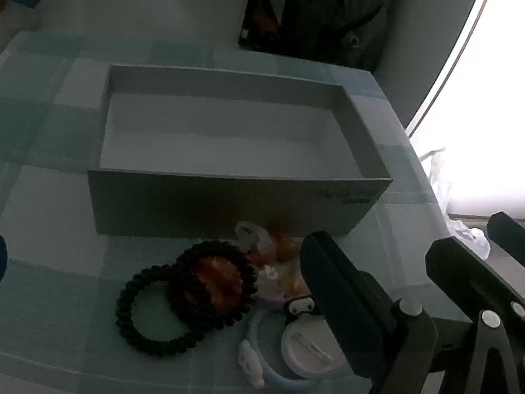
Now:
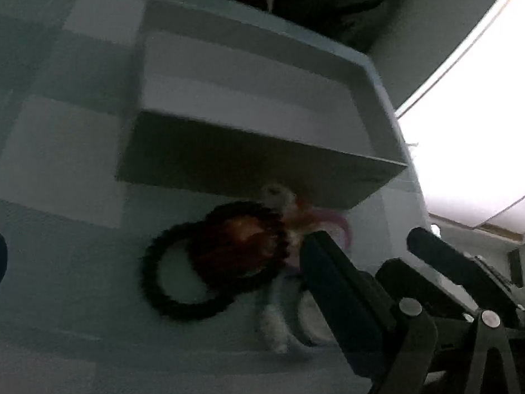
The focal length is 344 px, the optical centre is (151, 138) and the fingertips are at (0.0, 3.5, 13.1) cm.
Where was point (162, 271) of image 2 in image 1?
[135, 312]
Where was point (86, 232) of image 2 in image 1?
[69, 280]
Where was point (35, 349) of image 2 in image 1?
[22, 379]
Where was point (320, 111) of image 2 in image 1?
[303, 141]
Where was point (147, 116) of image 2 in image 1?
[99, 175]
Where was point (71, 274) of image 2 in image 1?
[55, 317]
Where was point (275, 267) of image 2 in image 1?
[244, 303]
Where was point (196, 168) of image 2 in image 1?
[166, 217]
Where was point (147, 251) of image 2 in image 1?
[121, 294]
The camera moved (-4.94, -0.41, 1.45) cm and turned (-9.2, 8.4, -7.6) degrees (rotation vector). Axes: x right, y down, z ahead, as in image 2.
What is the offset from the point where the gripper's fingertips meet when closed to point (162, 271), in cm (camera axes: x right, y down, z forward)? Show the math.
Same point in image 1: (135, 312)
Lens distortion: large, but it mostly cancels out here
Without the rotation = (135, 312) rotated by (9.2, -8.4, 7.6) degrees = (68, 244)
Parallax in x = 68 - 162 = -94 px
Pixels from centre = 68 - 151 = -83 px
Depth = (focal length * move right - pixels from centre * move ahead) / parallax = (344 * (-4.94) - (-83) * 1.45) / (-94) = (-1699.36 - (-120.35)) / (-94) = -1579.01 / (-94) = 16.8 cm
Right of the camera ≈ 0.6 cm
Down from the camera ≈ 6.8 cm
Offset = (right, down, depth) - fingertips = (0.6, 6.8, 16.8) - (0.0, 3.5, 13.1) = (0.6, 3.3, 3.7) cm
Would closing now pinch that exact spot? no
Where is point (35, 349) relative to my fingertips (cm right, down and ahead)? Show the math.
Same point in image 1: (22, 379)
Lens distortion: too large to triangulate
Estimated depth ≈ 12.9 cm
Right of the camera ≈ -5.3 cm
Down from the camera ≈ 9.6 cm
Offset = (right, down, depth) - fingertips = (-5.3, 9.6, 12.9) - (0.0, 3.5, 13.1) = (-5.3, 6.1, -0.2) cm
Would closing now pinch that exact spot? no
